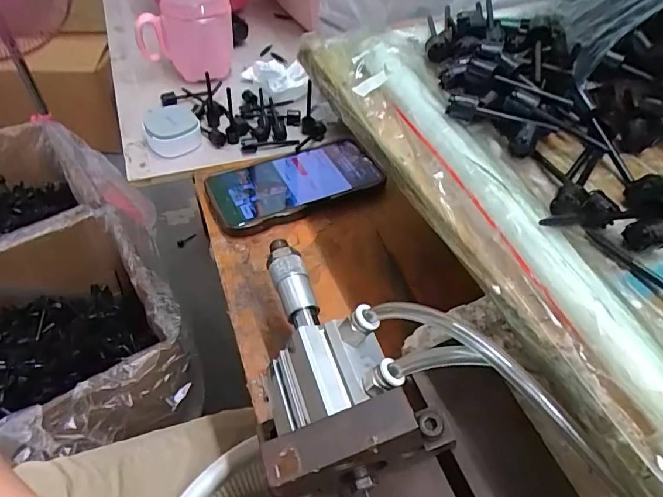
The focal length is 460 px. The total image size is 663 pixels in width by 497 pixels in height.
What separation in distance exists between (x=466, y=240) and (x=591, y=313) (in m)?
0.064

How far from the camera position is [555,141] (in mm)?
297

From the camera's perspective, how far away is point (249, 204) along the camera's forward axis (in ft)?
1.380

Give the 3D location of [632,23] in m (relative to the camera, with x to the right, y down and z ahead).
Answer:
(0.163, -0.122, 0.263)

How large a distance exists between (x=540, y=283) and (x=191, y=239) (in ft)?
3.913

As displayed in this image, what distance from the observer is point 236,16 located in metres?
0.636

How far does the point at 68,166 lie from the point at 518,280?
0.881 meters

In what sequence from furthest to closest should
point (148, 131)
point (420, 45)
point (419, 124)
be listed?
point (148, 131) → point (420, 45) → point (419, 124)

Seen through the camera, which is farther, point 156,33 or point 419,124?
point 156,33

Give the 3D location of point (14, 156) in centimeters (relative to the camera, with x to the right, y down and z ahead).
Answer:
(-66.4, -19.2, 92.9)

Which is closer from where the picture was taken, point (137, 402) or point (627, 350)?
point (627, 350)

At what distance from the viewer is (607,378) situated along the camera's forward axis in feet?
0.608

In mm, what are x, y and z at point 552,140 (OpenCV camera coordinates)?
(137, -67, 297)

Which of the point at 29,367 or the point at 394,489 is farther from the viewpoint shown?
the point at 29,367

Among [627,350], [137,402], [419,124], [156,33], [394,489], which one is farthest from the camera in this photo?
[137,402]

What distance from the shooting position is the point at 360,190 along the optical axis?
0.444 meters

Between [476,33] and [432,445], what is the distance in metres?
0.271

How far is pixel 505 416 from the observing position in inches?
10.02

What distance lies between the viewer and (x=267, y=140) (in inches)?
19.52

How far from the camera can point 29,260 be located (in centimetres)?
73.5

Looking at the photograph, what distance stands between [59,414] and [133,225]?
1.190ft

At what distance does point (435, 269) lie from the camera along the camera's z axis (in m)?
0.391

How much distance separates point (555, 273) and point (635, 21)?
0.159 metres
